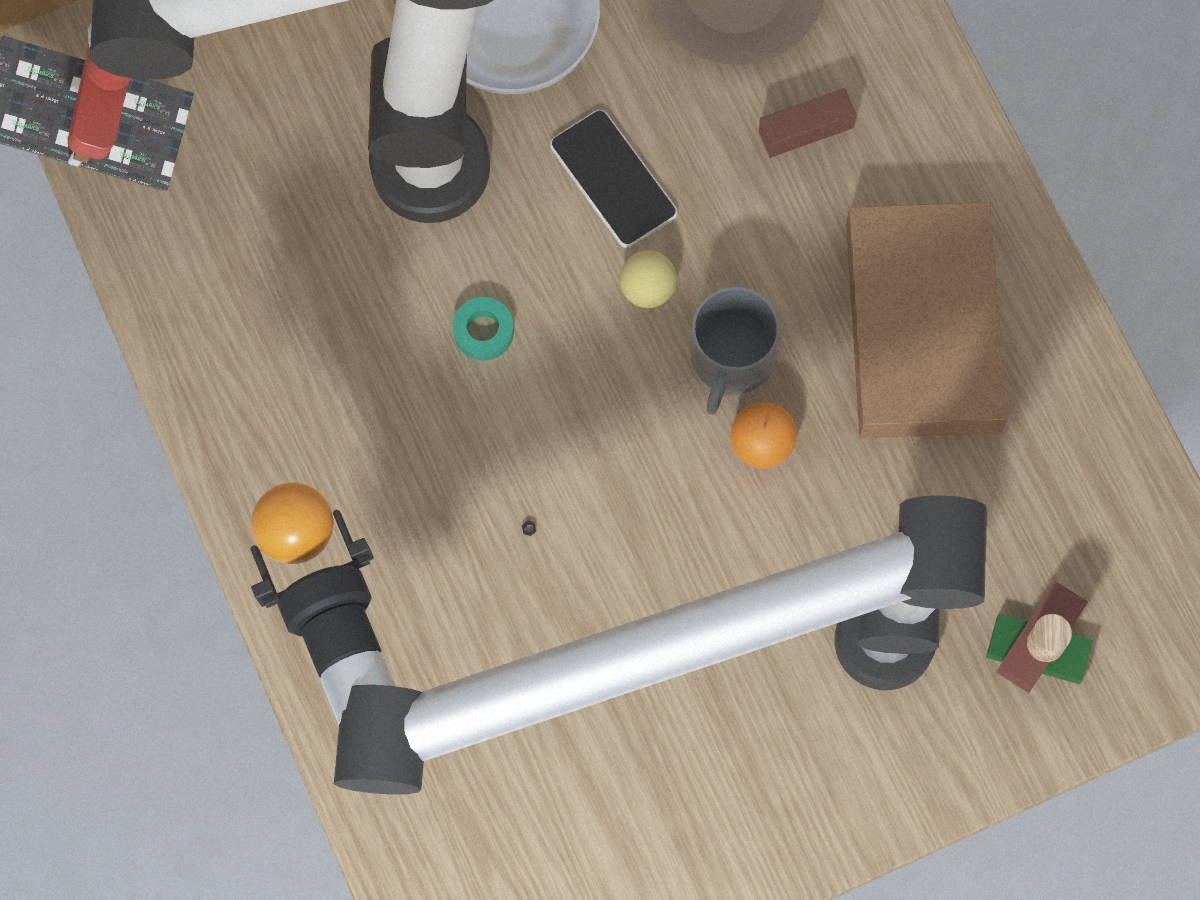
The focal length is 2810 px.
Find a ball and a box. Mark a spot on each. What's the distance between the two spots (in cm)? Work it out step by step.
Ball: pixel (648, 279), depth ≈ 274.4 cm
Box: pixel (925, 320), depth ≈ 273.6 cm
Difference across the image ≈ 27.3 cm
Depth difference = 274.4 − 273.6 = 0.8 cm
Straight-line distance = √(difference across the image² + depth difference²) = √(27.3² + 0.8²) = 27.3 cm
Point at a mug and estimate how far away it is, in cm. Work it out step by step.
Position in the image: (734, 342)
Opposite edges: (735, 287), (735, 394)
Size in pixels = 394 − 287 = 107 px
Physical size ≈ 10.5 cm
Depth = focal length × physical size ÷ size in pixels = 2810 × 10.5 ÷ 107 = 275.7 cm
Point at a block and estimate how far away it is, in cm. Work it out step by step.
Position in the image: (807, 122)
Opposite edges: (762, 138), (852, 106)
Size in pixels = √((852 − 762)² + (138 − 106)²) = 96 px
Physical size ≈ 9.6 cm
Depth = focal length × physical size ÷ size in pixels = 2810 × 9.6 ÷ 96 = 281.0 cm
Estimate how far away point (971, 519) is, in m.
2.33
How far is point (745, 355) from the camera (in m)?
2.77
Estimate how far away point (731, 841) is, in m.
2.65
